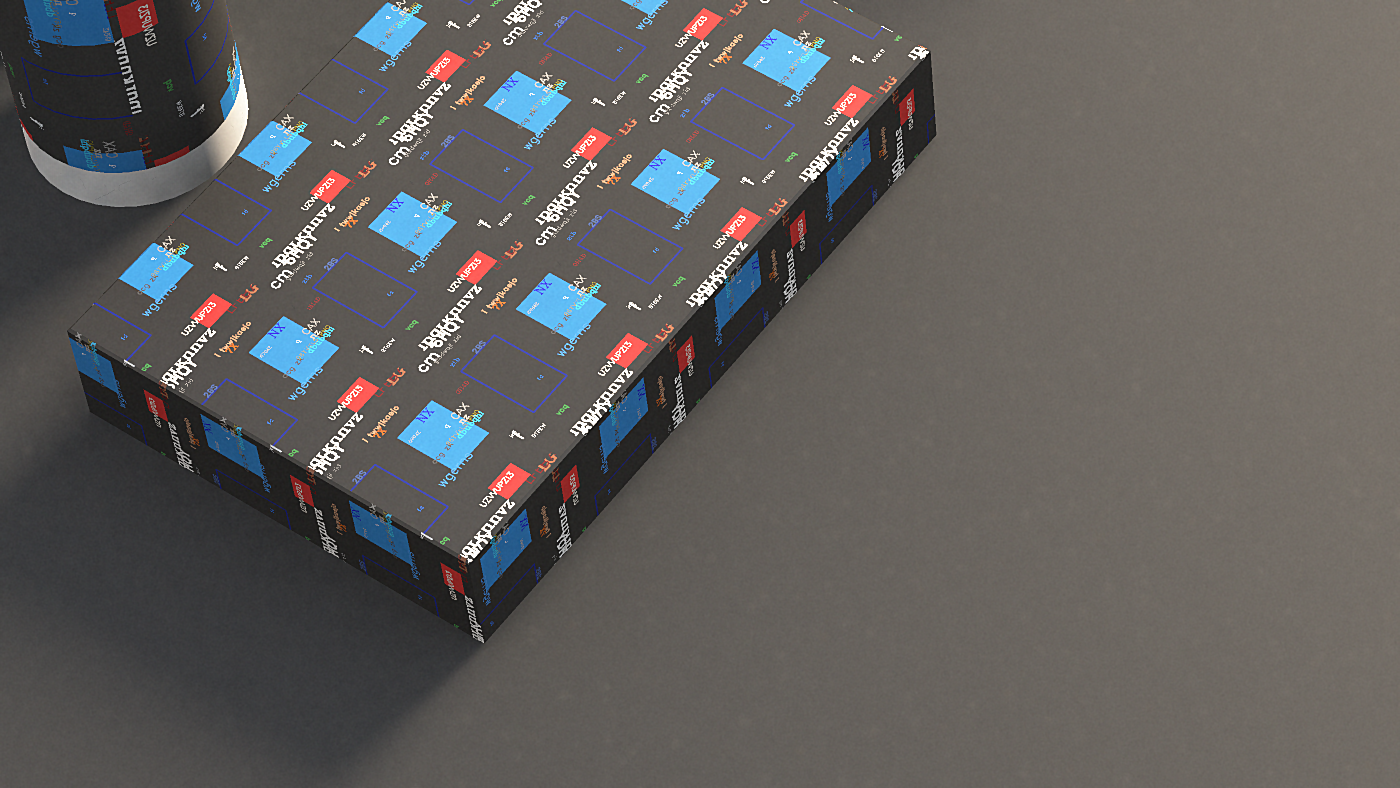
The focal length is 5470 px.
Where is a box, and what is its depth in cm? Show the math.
Pixel: (498, 269)
Opposite edges: (324, 66), (699, 399)
Span in the image = √((699 − 324)² + (399 − 66)²) = 502 px
Physical span ≈ 14.1 cm
Distance from the camera = focal length × physical span / span in the image = 5470 × 14.1 / 502 = 153.6 cm
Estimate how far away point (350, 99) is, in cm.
148.0
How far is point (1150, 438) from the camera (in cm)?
143.8
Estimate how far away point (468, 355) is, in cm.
142.5
